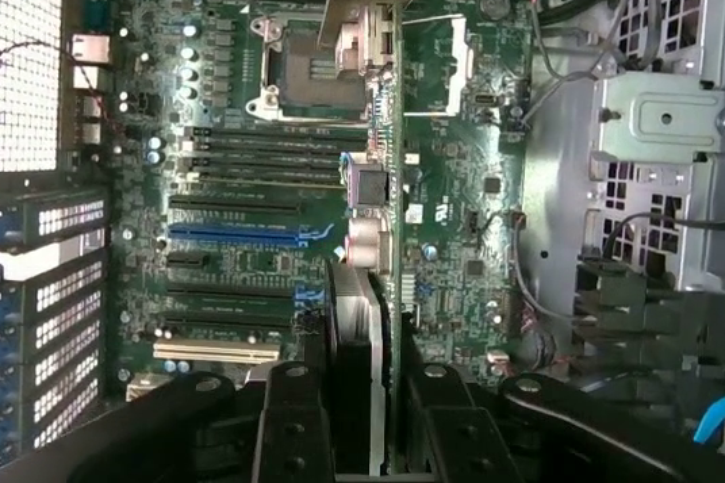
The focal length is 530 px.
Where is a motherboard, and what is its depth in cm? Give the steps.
Pixel: (242, 125)
Endpoints: (111, 160), (521, 171)
Apparent size = sqrt((521 - 111)^2 + (171 - 160)^2) = 410 px
Real size: about 28.6 cm
Distance from the camera = focal length * real size / apparent size = 530 * 28.6 / 410 = 37.0 cm
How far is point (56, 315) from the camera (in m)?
0.30
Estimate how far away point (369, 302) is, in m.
0.13
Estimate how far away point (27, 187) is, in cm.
29.4
